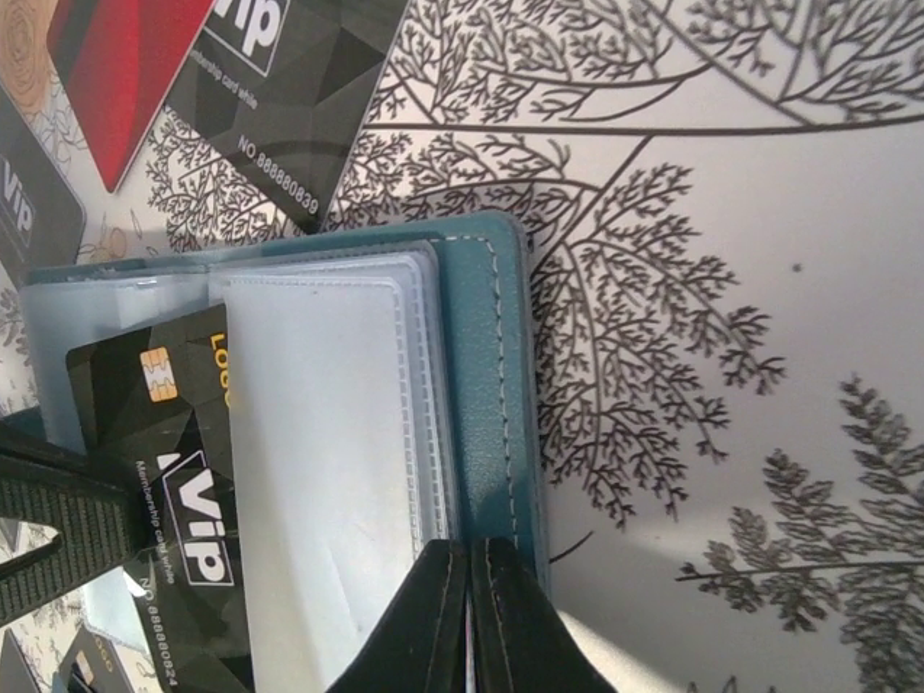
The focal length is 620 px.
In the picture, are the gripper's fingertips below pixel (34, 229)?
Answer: yes
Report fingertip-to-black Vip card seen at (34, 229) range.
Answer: 182mm
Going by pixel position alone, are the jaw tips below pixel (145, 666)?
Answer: no
